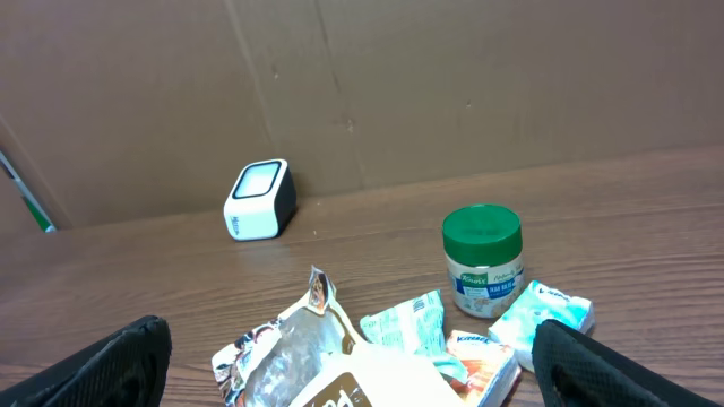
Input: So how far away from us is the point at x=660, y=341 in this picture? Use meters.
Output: 0.272 metres from the camera.
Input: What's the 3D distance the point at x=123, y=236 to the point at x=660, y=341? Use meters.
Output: Straight line: 0.843 metres.
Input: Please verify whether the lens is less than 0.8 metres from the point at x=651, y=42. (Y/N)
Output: Y
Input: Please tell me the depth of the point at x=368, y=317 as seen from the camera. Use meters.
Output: Looks like 0.341 metres.
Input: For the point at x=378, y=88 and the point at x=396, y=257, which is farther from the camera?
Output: The point at x=378, y=88 sits farther back.
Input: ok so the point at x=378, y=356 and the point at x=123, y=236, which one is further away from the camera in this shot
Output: The more distant is the point at x=123, y=236.
